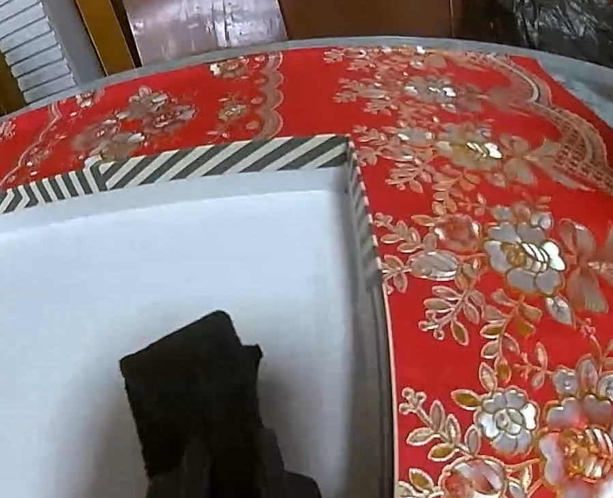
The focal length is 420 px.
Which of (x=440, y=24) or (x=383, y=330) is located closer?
(x=383, y=330)

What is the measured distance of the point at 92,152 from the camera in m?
0.334

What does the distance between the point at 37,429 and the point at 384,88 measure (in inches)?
14.30

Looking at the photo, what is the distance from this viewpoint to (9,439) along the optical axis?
13.9 centimetres

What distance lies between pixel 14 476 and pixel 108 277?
116 mm

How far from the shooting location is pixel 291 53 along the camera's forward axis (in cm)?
43.3

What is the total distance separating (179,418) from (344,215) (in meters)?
0.142

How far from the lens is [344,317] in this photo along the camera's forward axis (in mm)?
178

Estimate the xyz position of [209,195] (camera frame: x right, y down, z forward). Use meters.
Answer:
(-0.056, -0.032, 0.242)

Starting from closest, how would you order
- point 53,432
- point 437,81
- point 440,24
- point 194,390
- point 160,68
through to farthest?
point 194,390
point 53,432
point 437,81
point 160,68
point 440,24

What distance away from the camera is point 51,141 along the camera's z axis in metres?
0.376

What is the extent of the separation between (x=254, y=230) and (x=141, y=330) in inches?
3.13

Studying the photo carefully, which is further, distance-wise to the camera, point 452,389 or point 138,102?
point 138,102

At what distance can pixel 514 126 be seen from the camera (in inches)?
11.93

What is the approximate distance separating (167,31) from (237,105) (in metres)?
0.667

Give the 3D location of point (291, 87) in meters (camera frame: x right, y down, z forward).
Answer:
(-0.008, -0.151, 0.372)

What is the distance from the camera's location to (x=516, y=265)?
0.643ft

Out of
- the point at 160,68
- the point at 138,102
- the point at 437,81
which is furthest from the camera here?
the point at 160,68

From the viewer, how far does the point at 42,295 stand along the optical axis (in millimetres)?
203

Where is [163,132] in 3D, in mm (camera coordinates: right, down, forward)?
(-118, -104, 337)

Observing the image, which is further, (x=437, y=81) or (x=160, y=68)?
(x=160, y=68)

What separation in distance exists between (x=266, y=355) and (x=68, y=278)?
0.129 metres

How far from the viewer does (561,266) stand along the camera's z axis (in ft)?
0.639
